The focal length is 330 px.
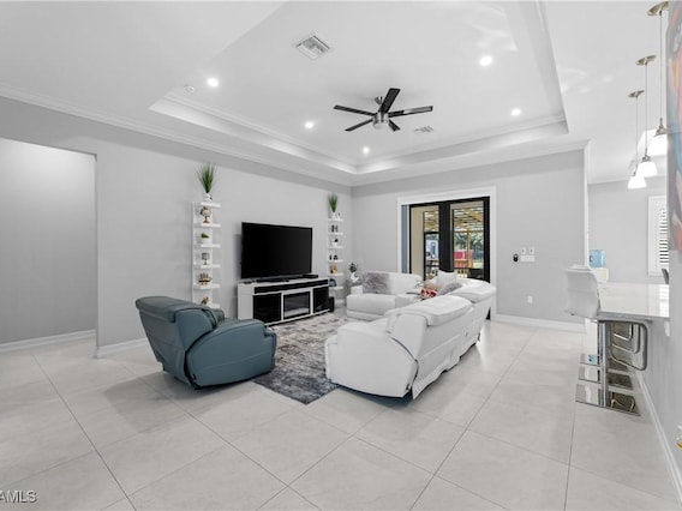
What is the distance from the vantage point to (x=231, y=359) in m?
3.02

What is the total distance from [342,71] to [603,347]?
3571 millimetres

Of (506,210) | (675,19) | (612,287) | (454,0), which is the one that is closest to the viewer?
(675,19)

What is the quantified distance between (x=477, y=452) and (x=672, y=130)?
207 centimetres

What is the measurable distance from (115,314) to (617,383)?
5495 mm

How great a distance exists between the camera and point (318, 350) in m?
4.11

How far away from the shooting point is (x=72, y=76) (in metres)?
3.15

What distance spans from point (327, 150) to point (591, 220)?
6.06 m

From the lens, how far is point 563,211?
5.27 m

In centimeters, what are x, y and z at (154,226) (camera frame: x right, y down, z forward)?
(-249, -39, 443)

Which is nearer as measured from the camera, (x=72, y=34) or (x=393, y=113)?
(x=72, y=34)

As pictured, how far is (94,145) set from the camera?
155 inches

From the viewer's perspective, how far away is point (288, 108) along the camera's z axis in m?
4.45

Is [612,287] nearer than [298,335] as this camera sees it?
Yes

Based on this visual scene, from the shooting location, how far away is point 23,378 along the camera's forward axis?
329 centimetres

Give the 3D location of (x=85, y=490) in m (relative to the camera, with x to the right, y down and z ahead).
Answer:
(-1.37, 1.26, 1.79)

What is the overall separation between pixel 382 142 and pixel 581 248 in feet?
11.7

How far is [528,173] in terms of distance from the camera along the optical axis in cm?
559

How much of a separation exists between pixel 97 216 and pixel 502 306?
6.13m

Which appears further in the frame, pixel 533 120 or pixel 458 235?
pixel 458 235

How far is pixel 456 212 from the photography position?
6.57 metres

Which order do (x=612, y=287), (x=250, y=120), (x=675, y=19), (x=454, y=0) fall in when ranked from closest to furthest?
(x=675, y=19) < (x=454, y=0) < (x=612, y=287) < (x=250, y=120)

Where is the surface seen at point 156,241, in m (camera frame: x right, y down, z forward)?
(-2.47, -0.18, 4.45)
